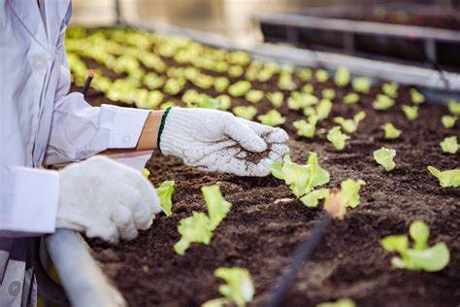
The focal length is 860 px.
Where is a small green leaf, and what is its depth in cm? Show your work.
Pixel: (215, 205)
Edges: (211, 186), (218, 223)
Size in the image = √((218 − 211)² + (223 − 186)²) = 38 px
Physical size ≈ 5.1 cm
Distance = focal length × physical size ÷ size in the image = 860 × 5.1 ÷ 38 = 115.4 cm
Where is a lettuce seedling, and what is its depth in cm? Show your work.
Pixel: (417, 251)
Edges: (381, 239), (448, 259)
Size in the image = √((448 − 381)² + (259 − 239)²) = 70 px
Physical size ≈ 8.2 cm
Distance = focal length × physical size ÷ size in the image = 860 × 8.2 ÷ 70 = 100.7 cm
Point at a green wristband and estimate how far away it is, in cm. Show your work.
Pixel: (162, 127)
Edges: (158, 150), (168, 107)
Size in the image = √((168 − 158)² + (150 − 107)²) = 44 px
Physical size ≈ 6.6 cm
Distance = focal length × physical size ÷ size in the image = 860 × 6.6 ÷ 44 = 129.0 cm
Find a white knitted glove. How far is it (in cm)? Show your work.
Pixel: (221, 142)
Edges: (160, 132), (285, 153)
Size in the image = √((285 − 160)² + (153 − 132)²) = 127 px
Physical size ≈ 19.1 cm
Distance = focal length × physical size ÷ size in the image = 860 × 19.1 ÷ 127 = 129.3 cm
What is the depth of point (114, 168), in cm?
111.0
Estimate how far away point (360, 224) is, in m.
1.14
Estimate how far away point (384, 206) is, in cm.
120.1
